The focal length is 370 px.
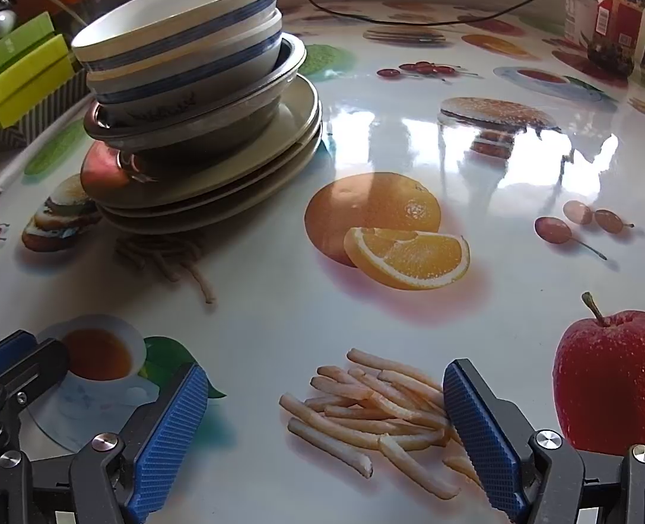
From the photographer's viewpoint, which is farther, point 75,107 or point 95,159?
point 75,107

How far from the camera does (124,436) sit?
0.233 feet

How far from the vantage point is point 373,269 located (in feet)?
0.505

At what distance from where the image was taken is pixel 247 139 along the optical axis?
0.176 meters

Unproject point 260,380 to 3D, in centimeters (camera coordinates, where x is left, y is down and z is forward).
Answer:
(2.3, 4.4, 12.8)

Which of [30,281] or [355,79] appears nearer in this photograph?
[30,281]

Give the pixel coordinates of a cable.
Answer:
(442,21)

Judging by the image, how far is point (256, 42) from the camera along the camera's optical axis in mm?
143

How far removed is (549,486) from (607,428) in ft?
0.252

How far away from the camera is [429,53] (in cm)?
30.7

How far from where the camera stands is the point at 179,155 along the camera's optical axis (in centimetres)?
16.5

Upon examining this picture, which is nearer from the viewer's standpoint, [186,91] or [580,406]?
[580,406]

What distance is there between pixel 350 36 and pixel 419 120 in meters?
0.209

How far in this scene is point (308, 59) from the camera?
313 millimetres

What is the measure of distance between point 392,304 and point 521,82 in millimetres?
261

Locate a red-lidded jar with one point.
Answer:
(618, 19)

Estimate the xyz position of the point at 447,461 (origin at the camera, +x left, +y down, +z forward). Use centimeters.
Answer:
(-4.1, 6.5, 10.2)

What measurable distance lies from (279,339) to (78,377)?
0.099m

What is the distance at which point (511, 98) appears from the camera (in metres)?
0.241
